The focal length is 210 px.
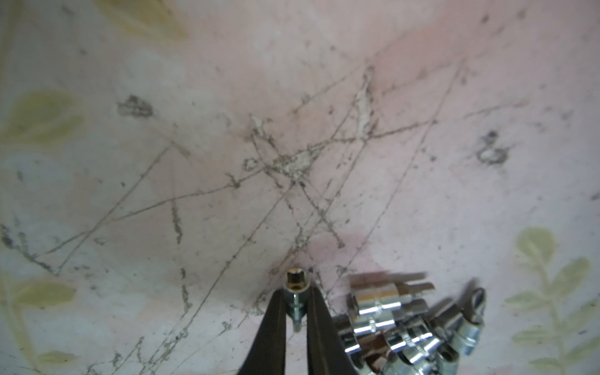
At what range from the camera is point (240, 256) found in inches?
3.34

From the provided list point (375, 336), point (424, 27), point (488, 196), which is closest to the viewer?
point (424, 27)

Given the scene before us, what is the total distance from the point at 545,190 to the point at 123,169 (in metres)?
0.14

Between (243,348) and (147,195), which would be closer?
(147,195)

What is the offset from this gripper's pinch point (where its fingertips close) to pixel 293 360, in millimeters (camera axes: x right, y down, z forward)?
(-2, 42, 22)

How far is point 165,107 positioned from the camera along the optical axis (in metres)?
0.06

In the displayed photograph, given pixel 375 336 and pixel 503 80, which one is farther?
pixel 375 336

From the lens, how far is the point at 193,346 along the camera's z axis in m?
0.11

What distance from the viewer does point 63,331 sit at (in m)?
0.10

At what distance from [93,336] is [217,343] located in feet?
0.20

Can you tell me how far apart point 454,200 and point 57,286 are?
164 millimetres

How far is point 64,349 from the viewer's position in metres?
0.11

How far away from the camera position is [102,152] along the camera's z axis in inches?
2.60

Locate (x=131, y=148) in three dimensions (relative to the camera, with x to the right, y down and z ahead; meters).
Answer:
(-0.051, -0.010, 0.066)

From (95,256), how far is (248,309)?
6.6cm

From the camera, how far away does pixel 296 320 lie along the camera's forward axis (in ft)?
0.30

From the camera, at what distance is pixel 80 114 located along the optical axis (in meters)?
0.06

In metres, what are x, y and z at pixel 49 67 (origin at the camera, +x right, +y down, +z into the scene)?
(-0.066, -0.029, 0.056)

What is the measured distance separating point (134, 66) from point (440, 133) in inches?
3.54

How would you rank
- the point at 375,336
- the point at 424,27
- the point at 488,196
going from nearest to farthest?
the point at 424,27, the point at 488,196, the point at 375,336

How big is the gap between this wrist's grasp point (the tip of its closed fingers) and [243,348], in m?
0.05

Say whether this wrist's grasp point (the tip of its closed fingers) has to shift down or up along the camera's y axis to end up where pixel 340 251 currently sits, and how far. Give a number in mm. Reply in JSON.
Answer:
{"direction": "up", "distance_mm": 25}

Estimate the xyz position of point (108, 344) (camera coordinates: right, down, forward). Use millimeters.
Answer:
(-97, 78, 108)

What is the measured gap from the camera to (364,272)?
0.09 m

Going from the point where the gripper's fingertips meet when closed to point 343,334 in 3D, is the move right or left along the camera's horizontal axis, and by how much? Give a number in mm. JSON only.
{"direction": "right", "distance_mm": 22}

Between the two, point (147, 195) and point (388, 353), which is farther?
point (388, 353)

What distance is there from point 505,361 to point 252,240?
162mm
